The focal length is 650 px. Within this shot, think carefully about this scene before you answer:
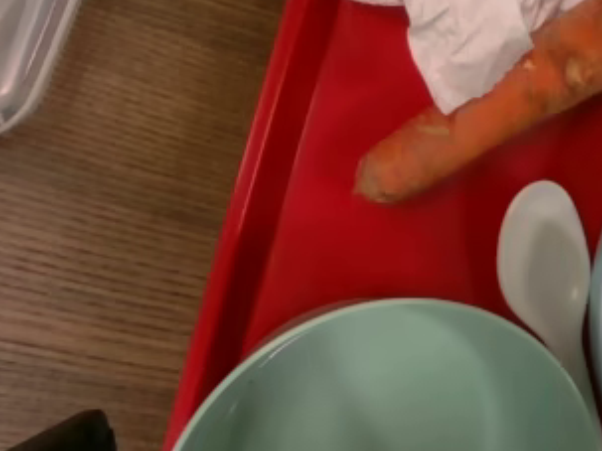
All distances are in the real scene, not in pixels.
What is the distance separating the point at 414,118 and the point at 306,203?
41mm

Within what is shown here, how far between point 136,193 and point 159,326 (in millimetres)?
40

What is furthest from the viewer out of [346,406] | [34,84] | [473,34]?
[346,406]

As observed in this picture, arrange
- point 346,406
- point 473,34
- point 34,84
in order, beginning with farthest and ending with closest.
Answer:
point 346,406 > point 34,84 > point 473,34

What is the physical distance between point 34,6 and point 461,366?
15.8 centimetres

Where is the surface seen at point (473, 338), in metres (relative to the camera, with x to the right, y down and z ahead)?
(0.053, 0.035, 0.193)

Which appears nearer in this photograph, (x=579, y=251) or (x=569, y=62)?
(x=569, y=62)

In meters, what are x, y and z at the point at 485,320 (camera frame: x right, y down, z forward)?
(0.050, 0.026, 0.169)

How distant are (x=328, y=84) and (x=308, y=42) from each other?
0.015 metres

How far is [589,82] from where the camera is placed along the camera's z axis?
0.175 metres

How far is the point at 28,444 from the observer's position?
0.290ft

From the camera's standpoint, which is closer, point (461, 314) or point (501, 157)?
point (461, 314)

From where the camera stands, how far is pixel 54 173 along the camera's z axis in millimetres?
193

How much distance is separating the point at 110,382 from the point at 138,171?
62mm

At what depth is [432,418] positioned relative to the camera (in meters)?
0.209

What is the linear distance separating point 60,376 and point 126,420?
0.074ft

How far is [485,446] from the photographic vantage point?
0.210 m

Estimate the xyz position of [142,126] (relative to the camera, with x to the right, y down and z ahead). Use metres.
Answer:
(-0.043, -0.028, 0.193)

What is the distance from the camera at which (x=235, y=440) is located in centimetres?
20.2

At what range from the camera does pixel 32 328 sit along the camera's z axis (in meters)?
0.199

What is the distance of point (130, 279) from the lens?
0.200 meters

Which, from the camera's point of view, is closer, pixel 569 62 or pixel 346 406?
pixel 569 62

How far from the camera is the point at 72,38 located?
18.8cm
